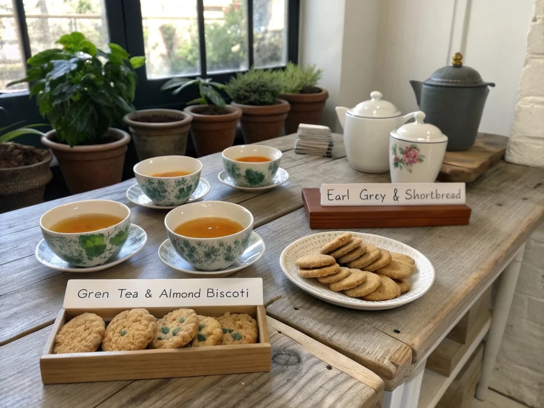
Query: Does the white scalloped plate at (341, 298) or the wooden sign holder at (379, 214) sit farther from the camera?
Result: The wooden sign holder.
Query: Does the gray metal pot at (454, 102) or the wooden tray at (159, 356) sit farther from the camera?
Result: The gray metal pot.
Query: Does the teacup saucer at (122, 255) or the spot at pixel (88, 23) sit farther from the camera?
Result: The spot at pixel (88, 23).
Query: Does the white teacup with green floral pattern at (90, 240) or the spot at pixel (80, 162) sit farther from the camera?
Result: The spot at pixel (80, 162).
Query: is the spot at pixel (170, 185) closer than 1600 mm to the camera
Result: Yes.
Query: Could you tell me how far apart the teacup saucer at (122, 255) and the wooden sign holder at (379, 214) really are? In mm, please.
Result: Approx. 413 mm.
